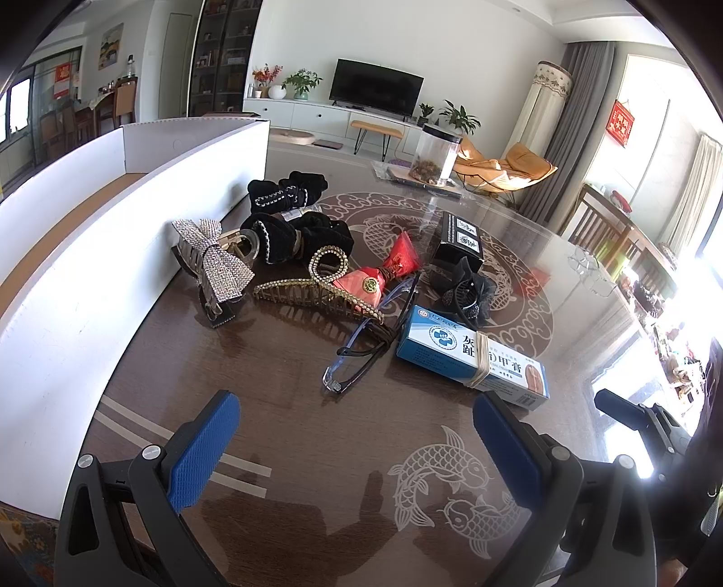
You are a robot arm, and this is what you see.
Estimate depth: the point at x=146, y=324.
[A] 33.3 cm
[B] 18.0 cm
[B] 18.0 cm

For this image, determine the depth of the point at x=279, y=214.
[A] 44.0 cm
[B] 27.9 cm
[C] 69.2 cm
[B] 27.9 cm

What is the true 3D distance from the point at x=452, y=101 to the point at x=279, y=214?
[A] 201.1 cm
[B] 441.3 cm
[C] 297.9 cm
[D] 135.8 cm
[C] 297.9 cm

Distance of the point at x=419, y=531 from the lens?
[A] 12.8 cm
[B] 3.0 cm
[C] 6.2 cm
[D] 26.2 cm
[A] 12.8 cm

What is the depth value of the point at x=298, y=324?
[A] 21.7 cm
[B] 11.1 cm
[A] 21.7 cm

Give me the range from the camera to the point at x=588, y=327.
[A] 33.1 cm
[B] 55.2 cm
[A] 33.1 cm

